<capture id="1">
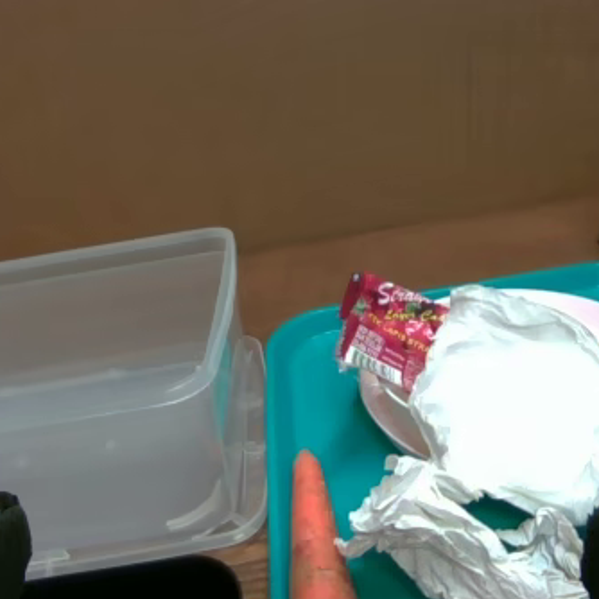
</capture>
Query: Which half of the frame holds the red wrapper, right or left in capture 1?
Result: Right
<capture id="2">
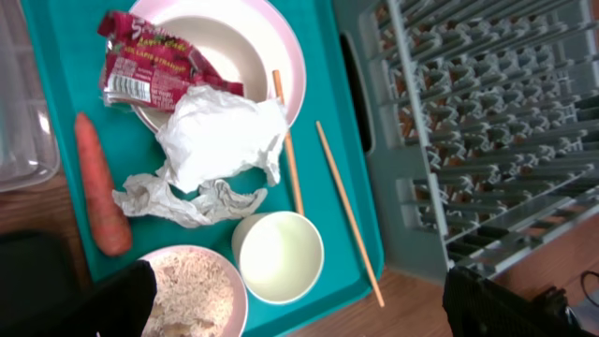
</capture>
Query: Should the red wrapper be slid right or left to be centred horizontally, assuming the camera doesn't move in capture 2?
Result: Right
